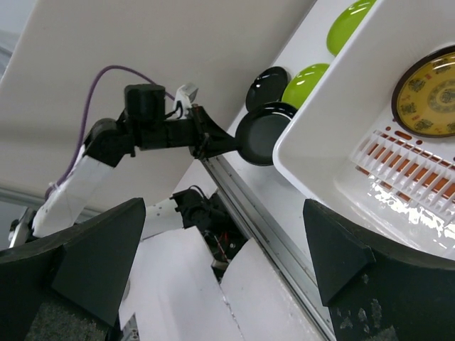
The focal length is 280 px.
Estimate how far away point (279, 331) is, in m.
0.51
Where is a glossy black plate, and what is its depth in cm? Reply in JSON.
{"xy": [259, 129], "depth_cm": 60.9}
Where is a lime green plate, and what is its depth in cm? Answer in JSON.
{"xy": [301, 87], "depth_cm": 68.7}
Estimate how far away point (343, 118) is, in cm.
47.0
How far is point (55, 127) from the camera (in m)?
0.73
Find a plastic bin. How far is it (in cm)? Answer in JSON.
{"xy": [343, 152], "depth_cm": 50.1}
